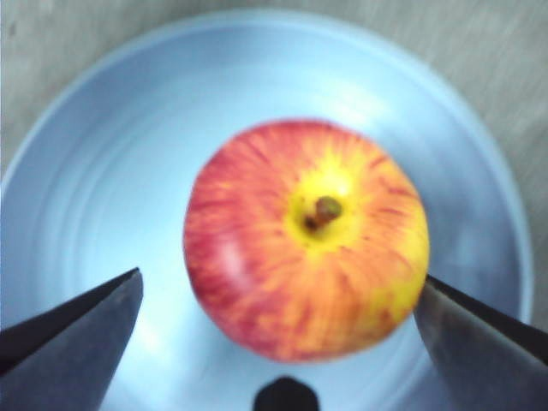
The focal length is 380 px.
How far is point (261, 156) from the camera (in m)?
0.102
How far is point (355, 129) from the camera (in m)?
0.173
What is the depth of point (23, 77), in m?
0.191
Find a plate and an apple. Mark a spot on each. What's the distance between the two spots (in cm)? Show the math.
Plate: at (128, 128), depth: about 18.1 cm
Apple: at (300, 241), depth: about 9.5 cm
Gap across the image: about 8.8 cm
Depth gap = 18.1 - 9.5 = 8.6 cm
Total distance = sqrt(gap across the image^2 + depth gap^2) = sqrt(8.8^2 + 8.6^2) = 12.3 cm
